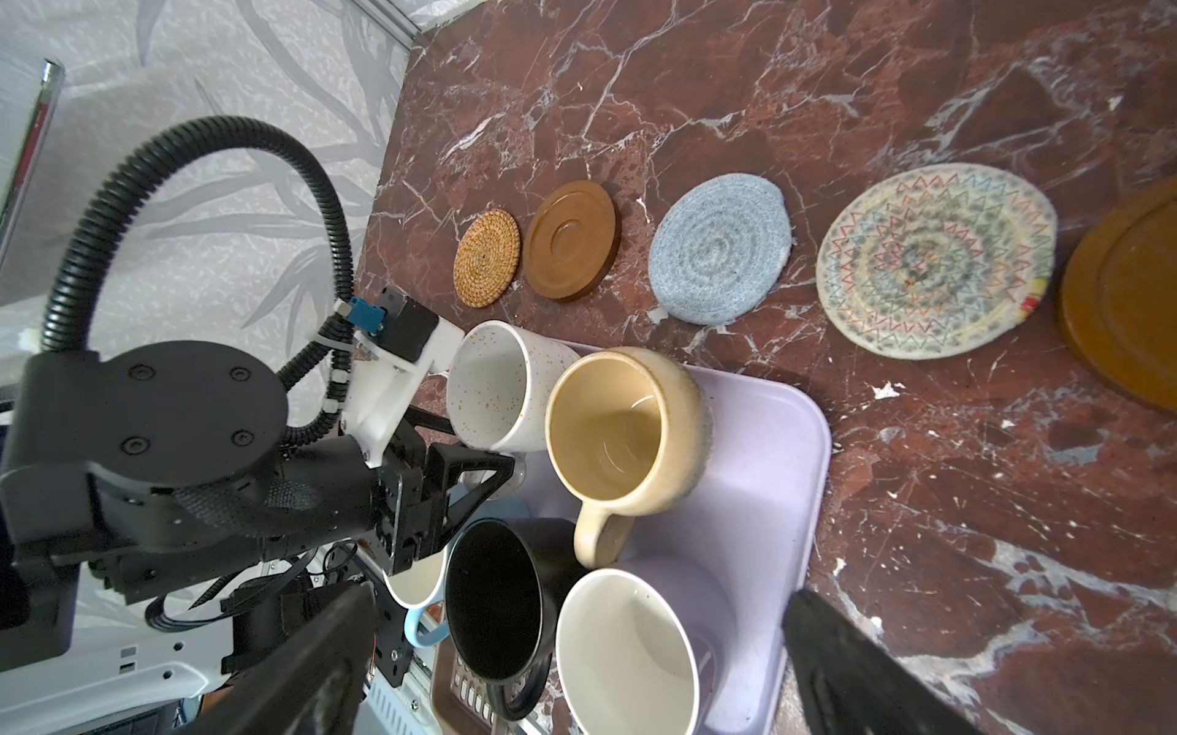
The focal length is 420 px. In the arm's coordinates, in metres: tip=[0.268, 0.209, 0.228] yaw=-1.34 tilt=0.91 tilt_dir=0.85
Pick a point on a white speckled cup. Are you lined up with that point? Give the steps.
White speckled cup: pixel (494, 380)
Where the gripper would land if lowered straight down: (774, 519)
Offset right in the picture: about -0.193 m
Offset up in the picture: about 0.100 m
Picture right, in the arm's axes = (cos(yaw), sin(yaw)) = (cos(-1.34), sin(-1.34)) = (0.229, -0.973)
Picture up, in the arm's axes = (-sin(yaw), cos(yaw)) = (0.973, 0.229)
Move = offset right * picture right + offset up * picture up = -0.193 * (0.229, -0.973) + 0.100 * (0.973, 0.229) = (0.053, 0.211) m
Goal = tip + move = (0.268, 0.209) + (0.053, 0.211) = (0.321, 0.420) m
Length of the move = sqrt(0.053^2 + 0.211^2) = 0.218 m
Lined up (within 0.02 m)? 0.218 >= 0.02, so no
